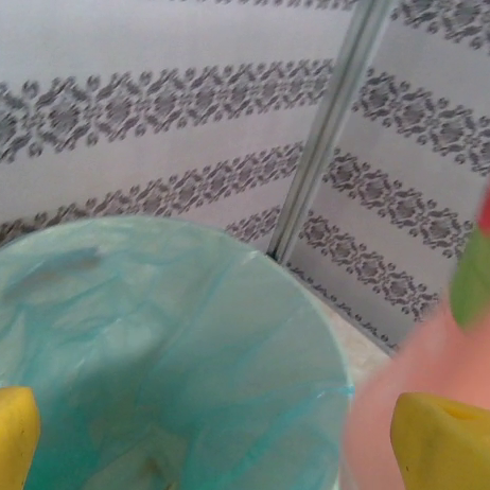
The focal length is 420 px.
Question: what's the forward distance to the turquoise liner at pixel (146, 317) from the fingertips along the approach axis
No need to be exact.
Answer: 27 centimeters.

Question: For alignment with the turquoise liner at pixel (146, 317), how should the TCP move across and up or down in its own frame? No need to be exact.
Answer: Left 7 centimeters, down 16 centimeters.

